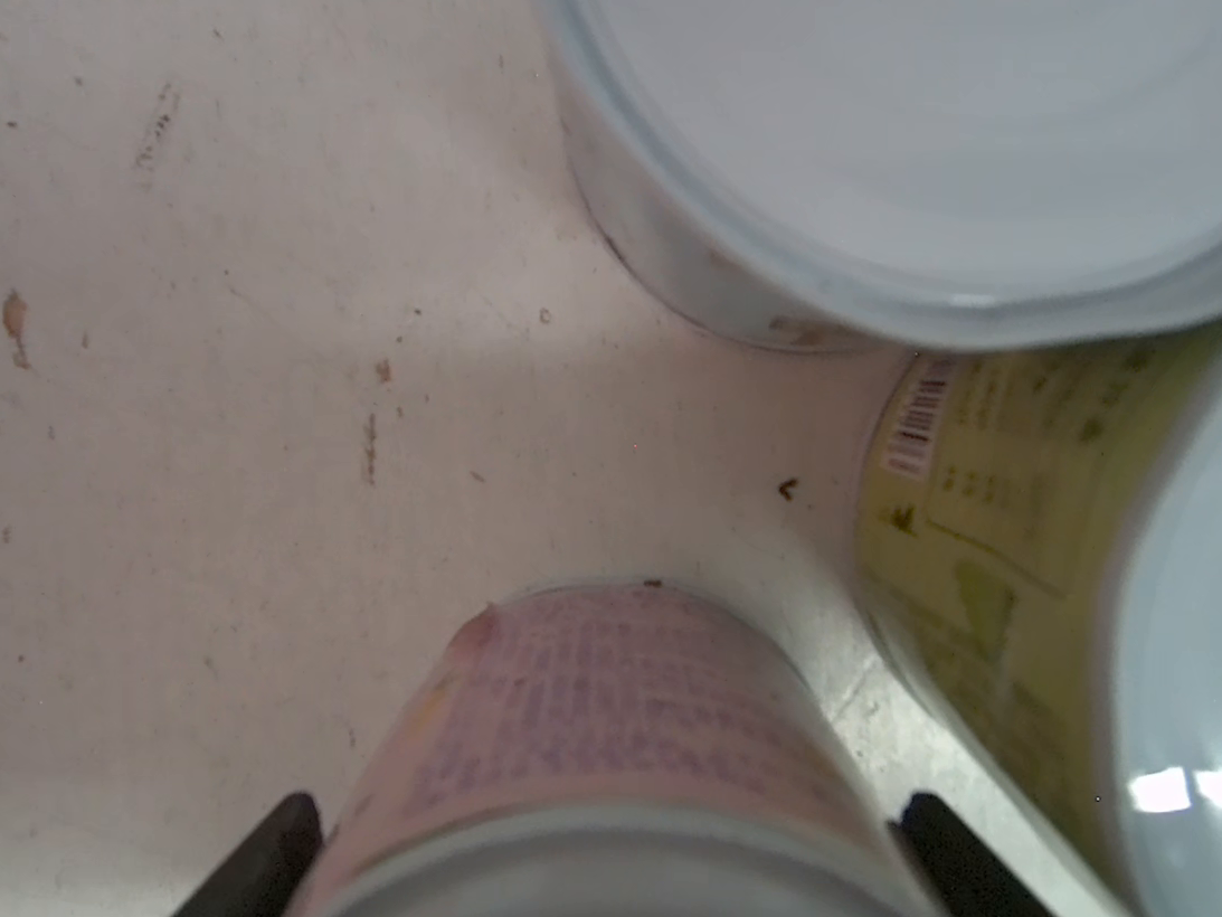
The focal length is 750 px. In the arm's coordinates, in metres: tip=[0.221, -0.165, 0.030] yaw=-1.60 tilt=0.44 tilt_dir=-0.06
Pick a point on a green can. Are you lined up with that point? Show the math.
Green can: pixel (991, 512)
Where the gripper would land: (599, 754)
Error right in the image ≈ 0.040 m
Error up in the image ≈ 0.041 m
Image right, in the arm's axes = (cos(yaw), sin(yaw)) = (cos(-1.60), sin(-1.60)) = (-0.029, -1.000)
Image up, in the arm's axes = (-sin(yaw), cos(yaw)) = (1.000, -0.029)
Move = error right · image right + error up · image up = 0.040 · (-0.029, -1.000) + 0.041 · (1.000, -0.029) = (0.040, -0.041) m
New position = tip + move = (0.221, -0.165) + (0.040, -0.041) = (0.261, -0.206) m
Length of the move = √(0.040² + (-0.041)²) = 0.057 m
Lined up (within 0.02 m)? 0.057 ≥ 0.02, so no
